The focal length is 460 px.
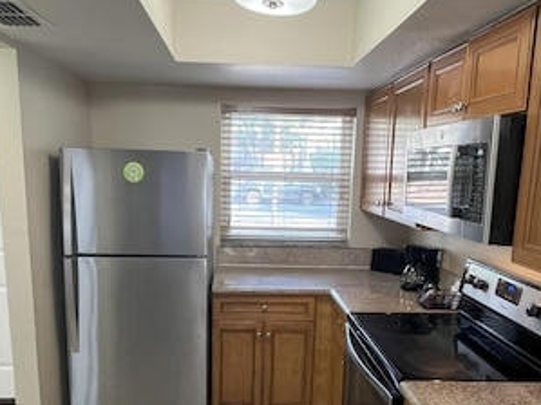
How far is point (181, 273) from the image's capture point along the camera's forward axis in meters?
2.51

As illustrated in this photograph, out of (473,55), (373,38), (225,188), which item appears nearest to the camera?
(473,55)

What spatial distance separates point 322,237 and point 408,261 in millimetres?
631

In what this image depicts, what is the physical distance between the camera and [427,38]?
2.01 metres

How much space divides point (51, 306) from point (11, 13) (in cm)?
148

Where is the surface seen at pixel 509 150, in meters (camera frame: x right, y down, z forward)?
(0.75, -0.15, 1.52)

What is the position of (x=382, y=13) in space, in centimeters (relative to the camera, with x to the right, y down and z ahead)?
(47, -79, 211)

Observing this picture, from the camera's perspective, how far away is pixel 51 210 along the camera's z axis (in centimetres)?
253

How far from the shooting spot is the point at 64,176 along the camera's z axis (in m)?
2.40

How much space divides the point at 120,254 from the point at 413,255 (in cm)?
191

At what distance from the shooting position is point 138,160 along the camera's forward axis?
8.01ft

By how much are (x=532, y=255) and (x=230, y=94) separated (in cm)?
234

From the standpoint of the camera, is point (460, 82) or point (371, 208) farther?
point (371, 208)

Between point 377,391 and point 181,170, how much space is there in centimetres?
148

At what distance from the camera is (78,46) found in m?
2.22

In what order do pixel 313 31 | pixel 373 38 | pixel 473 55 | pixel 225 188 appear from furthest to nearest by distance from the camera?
pixel 225 188
pixel 313 31
pixel 373 38
pixel 473 55

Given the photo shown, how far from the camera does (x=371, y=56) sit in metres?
2.34

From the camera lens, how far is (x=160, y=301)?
98.7 inches

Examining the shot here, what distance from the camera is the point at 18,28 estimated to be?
191 cm

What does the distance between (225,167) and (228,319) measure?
1137 millimetres

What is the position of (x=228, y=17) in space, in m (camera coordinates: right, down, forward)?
(-0.23, -0.97, 2.61)

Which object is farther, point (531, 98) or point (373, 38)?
point (373, 38)

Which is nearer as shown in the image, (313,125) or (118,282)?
(118,282)
